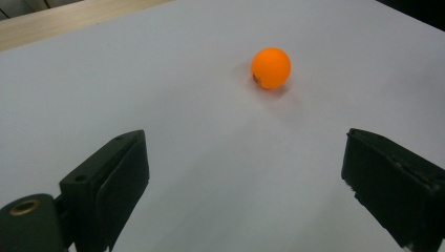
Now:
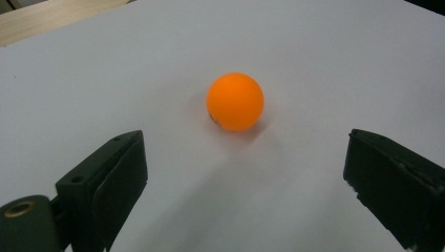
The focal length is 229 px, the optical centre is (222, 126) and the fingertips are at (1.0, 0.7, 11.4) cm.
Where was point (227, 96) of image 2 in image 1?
[267, 62]
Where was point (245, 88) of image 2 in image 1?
[278, 59]
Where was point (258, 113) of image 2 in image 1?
[286, 77]
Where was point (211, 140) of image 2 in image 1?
[251, 94]
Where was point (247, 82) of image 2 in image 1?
[280, 55]
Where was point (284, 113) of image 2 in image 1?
[303, 83]
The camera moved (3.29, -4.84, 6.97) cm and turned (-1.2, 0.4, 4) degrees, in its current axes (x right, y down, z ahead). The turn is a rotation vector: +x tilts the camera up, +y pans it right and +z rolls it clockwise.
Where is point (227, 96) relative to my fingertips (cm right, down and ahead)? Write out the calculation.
Match in image 1: (267, 62)
Lens distortion: small
Without the rotation = (267, 62) rotated by (1.2, -0.4, -4) degrees = (261, 54)
Disparity in y = 54 - 96 = -42 px
Pixels from centre = 54 - 126 = -72 px
Depth = (focal length * move down - pixels from centre * move ahead) / disparity = (229 * (-4.84) - (-72) * 6.97) / (-42) = (-1108.36 - (-501.84)) / (-42) = -606.52 / (-42) = 14.4 cm
Right of the camera = (x - centre x) * depth / focal length = (227 - 222) * 14.4 / 229 = 0.3 cm
Down from the camera = (y - centre y) * depth / focal length = (96 - 126) * 14.4 / 229 = -1.9 cm
From the fingertips = (right, down, depth) - fingertips = (0.3, -1.9, 14.4) - (1.0, 0.7, 11.4) = (-0.7, -2.6, 3.0) cm
Is that point where the fingertips would close? no
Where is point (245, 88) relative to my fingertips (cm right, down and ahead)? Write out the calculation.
Match in image 1: (278, 59)
Lens distortion: small
Without the rotation = (278, 59) rotated by (1.2, -0.4, -4) degrees = (272, 50)
Disparity in y = 50 - 88 = -38 px
Pixels from centre = 50 - 126 = -76 px
Depth = (focal length * move down - pixels from centre * move ahead) / disparity = (229 * (-4.84) - (-76) * 6.97) / (-38) = (-1108.36 - (-529.72)) / (-38) = -578.64 / (-38) = 15.2 cm
Right of the camera = (x - centre x) * depth / focal length = (245 - 222) * 15.2 / 229 = 1.5 cm
Down from the camera = (y - centre y) * depth / focal length = (88 - 126) * 15.2 / 229 = -2.5 cm
From the fingertips = (right, down, depth) - fingertips = (1.5, -2.5, 15.2) - (1.0, 0.7, 11.4) = (0.5, -3.2, 3.8) cm
Is that point where the fingertips would close? no
